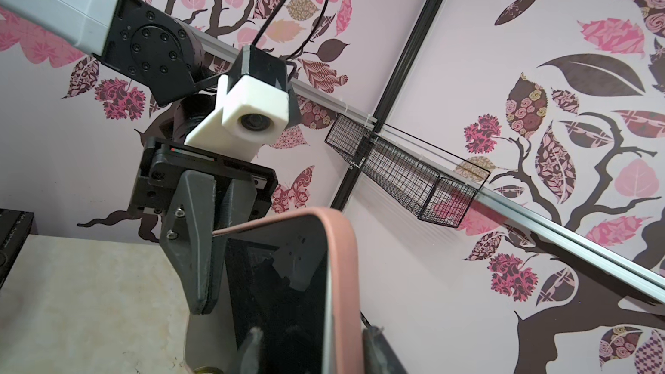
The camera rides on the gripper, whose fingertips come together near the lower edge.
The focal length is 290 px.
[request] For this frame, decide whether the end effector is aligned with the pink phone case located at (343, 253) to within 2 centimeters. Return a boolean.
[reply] false
